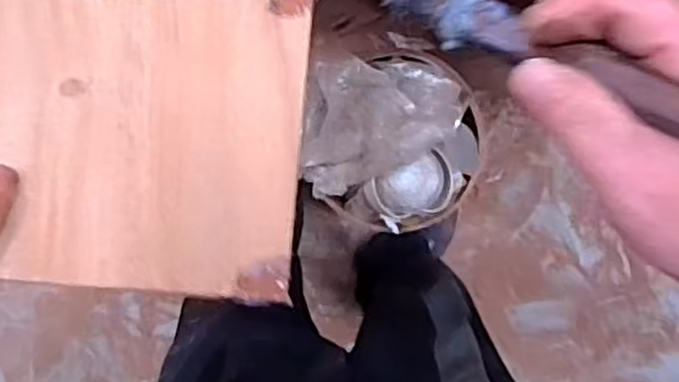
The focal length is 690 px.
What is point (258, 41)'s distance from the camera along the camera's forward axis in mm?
286

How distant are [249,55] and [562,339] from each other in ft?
3.799

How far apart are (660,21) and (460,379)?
0.941 ft

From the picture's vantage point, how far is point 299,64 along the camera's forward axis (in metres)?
0.278

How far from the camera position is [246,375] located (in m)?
0.582

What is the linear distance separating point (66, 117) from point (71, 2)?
64mm

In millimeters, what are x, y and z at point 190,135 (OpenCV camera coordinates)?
(-60, -22, 266)

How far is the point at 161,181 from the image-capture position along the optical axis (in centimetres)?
25.7

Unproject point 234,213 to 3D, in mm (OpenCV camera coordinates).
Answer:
(-39, 8, 249)

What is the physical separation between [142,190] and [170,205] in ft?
0.044

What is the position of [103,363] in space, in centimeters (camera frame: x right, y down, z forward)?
(-47.2, 33.6, 135.6)

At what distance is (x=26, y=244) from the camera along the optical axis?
0.248m

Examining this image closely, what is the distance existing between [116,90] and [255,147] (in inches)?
2.72

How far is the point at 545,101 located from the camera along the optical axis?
0.237m

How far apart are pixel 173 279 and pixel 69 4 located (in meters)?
0.145

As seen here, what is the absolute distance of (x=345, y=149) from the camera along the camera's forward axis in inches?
36.22

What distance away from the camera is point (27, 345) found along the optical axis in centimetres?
131.9

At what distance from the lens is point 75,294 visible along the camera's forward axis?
1287 mm
